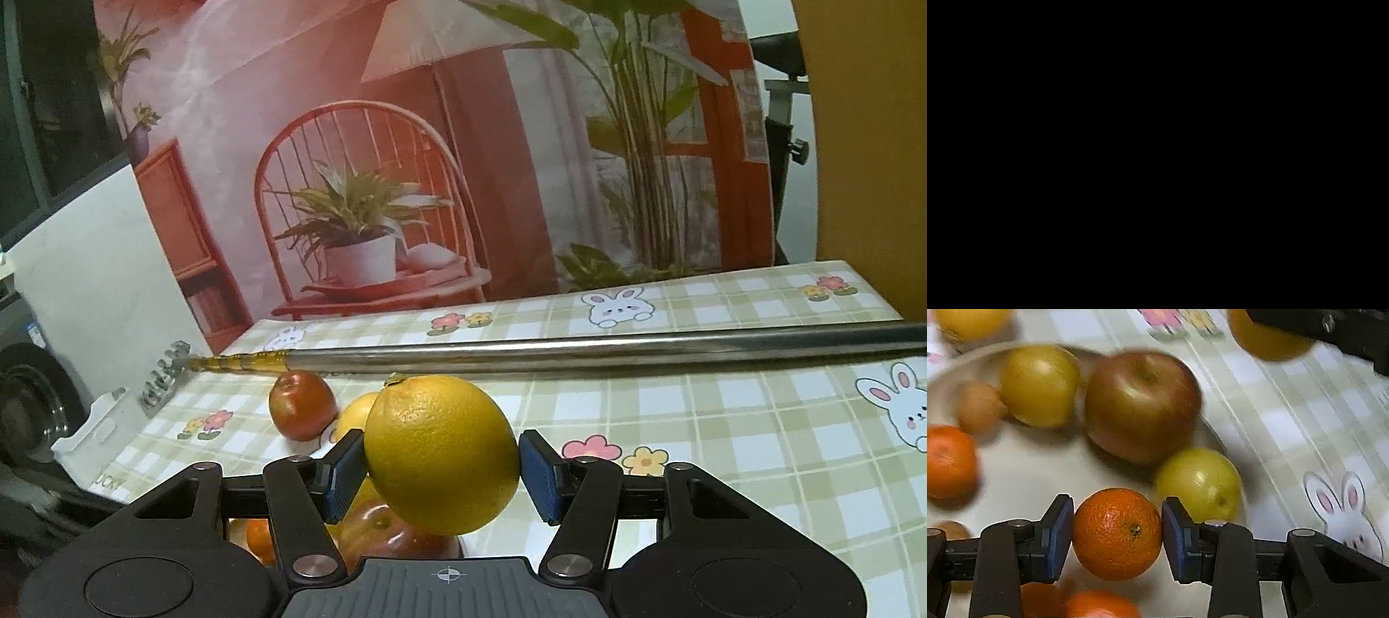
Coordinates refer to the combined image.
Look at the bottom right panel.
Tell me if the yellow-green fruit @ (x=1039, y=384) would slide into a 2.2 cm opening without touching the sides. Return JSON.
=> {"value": false}
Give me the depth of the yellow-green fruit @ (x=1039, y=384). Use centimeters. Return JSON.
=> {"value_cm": 20.4}
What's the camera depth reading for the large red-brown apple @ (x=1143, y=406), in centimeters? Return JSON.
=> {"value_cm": 19.7}
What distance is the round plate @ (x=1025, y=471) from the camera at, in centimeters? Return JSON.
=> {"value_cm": 21.4}
